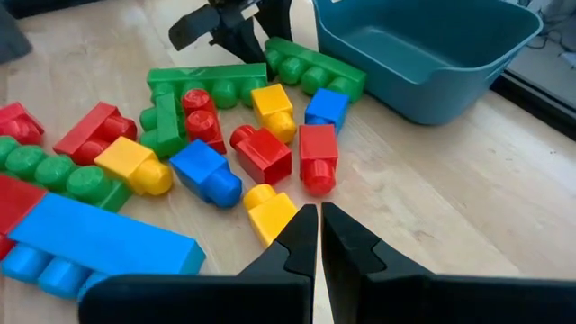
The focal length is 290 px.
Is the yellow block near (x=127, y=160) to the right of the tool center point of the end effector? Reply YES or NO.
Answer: NO.
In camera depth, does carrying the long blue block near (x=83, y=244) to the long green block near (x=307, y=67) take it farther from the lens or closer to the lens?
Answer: Farther.
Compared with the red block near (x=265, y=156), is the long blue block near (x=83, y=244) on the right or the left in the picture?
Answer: Left.
